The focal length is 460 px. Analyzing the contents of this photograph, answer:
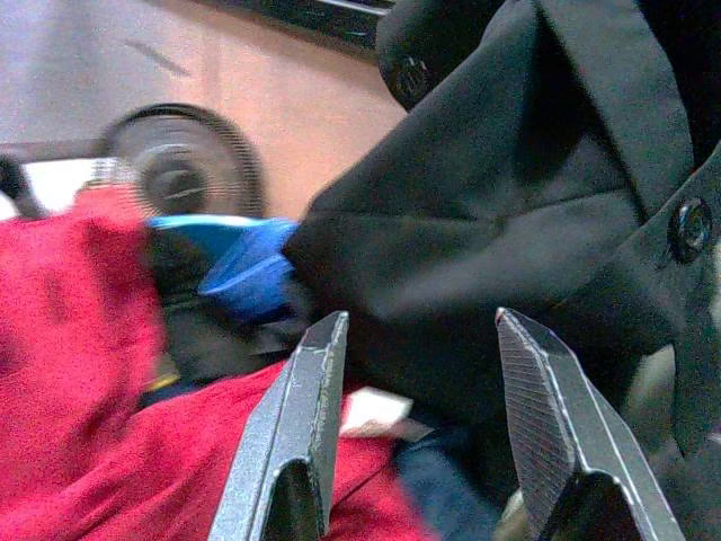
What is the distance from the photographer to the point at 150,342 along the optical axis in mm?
302

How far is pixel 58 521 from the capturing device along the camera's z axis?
17.4 centimetres

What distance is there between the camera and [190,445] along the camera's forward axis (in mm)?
181

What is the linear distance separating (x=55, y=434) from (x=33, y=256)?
0.428ft

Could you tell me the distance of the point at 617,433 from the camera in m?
0.070

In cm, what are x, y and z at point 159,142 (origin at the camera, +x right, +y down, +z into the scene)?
(-40.6, -24.2, 87.3)

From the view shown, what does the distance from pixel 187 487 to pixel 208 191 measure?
0.848m

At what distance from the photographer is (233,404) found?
193 millimetres

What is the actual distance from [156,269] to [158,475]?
20.7 centimetres

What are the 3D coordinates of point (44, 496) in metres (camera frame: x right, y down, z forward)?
(-0.134, 0.094, 0.186)

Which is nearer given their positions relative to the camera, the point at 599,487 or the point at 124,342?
the point at 599,487

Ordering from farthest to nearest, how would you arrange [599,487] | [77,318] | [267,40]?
[267,40], [77,318], [599,487]

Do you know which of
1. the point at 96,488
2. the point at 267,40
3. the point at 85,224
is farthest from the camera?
the point at 267,40

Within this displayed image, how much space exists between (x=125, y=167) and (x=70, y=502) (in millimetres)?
811

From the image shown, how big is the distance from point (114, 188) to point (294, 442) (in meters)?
0.340

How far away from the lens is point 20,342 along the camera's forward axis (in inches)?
9.30

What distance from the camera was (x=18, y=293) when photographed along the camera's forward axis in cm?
25.6

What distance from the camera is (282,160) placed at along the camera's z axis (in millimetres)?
901

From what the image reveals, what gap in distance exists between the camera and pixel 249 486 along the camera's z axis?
64 mm

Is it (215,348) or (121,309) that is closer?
(121,309)

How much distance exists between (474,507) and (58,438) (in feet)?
0.644

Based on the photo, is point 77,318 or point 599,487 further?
point 77,318

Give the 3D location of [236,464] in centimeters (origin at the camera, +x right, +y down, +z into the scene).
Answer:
(-2.0, 2.9, 6.8)
